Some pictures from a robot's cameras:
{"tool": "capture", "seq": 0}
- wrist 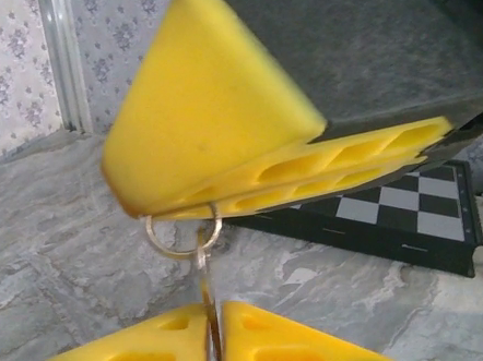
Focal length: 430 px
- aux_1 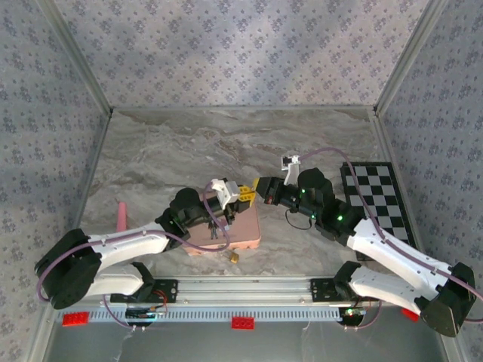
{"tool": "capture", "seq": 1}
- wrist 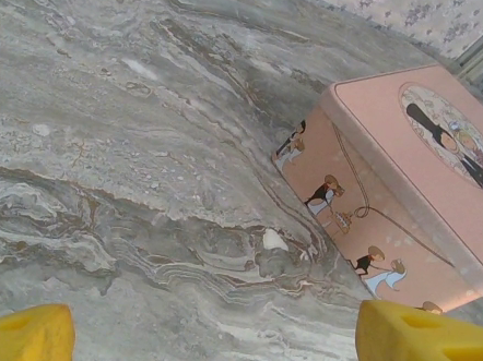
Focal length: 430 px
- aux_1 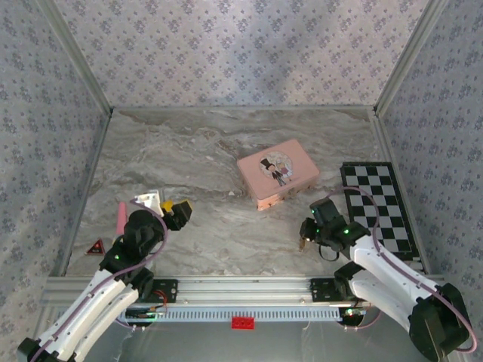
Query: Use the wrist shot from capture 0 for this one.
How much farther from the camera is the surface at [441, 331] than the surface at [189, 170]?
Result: Approx. 33.0 cm
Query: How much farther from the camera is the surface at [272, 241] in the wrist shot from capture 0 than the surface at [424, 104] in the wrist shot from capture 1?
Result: 10.7 cm
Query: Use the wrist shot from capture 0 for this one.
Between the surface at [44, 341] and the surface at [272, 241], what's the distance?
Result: Approx. 25.1 cm
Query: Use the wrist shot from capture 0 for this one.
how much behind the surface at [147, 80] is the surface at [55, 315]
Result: Approx. 32.1 cm
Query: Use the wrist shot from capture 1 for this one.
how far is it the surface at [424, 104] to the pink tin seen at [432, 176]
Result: Approx. 9.5 cm
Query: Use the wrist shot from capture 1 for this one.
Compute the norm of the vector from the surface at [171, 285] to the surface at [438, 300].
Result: Approx. 18.2 cm
